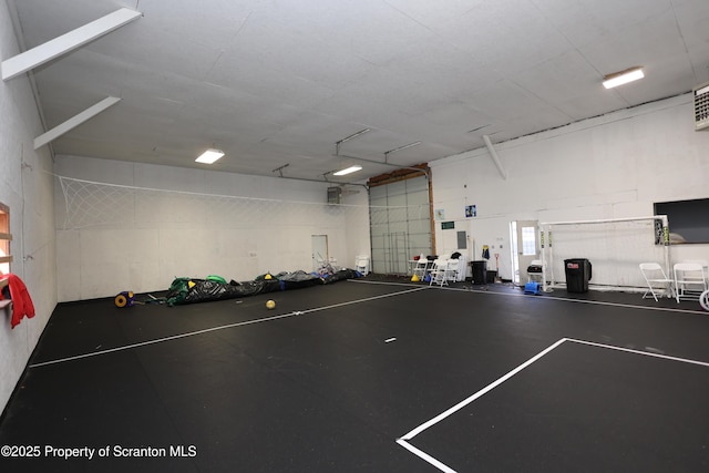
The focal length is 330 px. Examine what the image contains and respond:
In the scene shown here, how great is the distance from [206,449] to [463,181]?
9.44 m

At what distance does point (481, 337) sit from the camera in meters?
4.20

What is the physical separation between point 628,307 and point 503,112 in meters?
4.31

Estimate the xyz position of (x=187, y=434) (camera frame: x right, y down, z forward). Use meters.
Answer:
(-1.15, 1.37, 2.25)

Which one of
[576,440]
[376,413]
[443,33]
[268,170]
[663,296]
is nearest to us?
[576,440]

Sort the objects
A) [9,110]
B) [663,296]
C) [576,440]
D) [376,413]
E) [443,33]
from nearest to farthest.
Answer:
1. [576,440]
2. [376,413]
3. [9,110]
4. [443,33]
5. [663,296]

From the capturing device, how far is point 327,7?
3.54m

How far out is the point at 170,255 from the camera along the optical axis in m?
9.77

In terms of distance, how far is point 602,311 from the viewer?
5.31 metres

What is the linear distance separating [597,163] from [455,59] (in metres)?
4.85

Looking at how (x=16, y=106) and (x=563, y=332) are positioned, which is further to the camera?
(x=563, y=332)

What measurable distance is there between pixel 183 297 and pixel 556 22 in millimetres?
8229

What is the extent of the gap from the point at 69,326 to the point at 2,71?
4.58m

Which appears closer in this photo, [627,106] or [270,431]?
[270,431]

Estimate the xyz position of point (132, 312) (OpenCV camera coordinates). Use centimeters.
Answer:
(-453, 156, 664)

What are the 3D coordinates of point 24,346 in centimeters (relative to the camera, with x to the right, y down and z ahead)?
(-363, 121, 358)

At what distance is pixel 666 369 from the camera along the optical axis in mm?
3035

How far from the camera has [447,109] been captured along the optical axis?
6504 millimetres

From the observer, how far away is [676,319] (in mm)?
4684

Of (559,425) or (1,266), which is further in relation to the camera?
(1,266)

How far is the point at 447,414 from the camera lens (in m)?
2.40

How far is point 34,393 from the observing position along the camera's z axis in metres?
3.01

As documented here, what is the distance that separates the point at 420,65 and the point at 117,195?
8.62 meters
